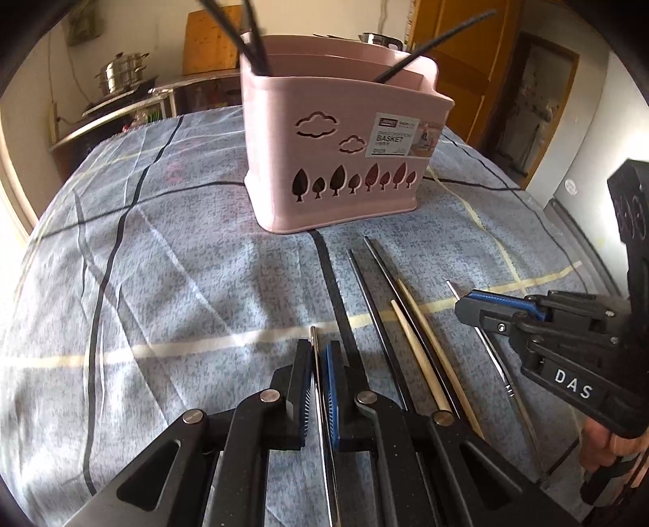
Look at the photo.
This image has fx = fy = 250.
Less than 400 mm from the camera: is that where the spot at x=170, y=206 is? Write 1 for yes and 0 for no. 1
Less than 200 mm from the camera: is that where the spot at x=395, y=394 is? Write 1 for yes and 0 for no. 1
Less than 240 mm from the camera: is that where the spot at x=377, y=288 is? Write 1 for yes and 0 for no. 1
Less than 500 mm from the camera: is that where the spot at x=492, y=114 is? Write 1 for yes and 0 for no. 0
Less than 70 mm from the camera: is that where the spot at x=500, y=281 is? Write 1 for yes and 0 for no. 0
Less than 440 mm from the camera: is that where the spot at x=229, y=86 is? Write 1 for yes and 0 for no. 0
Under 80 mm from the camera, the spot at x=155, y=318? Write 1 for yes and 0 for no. 0
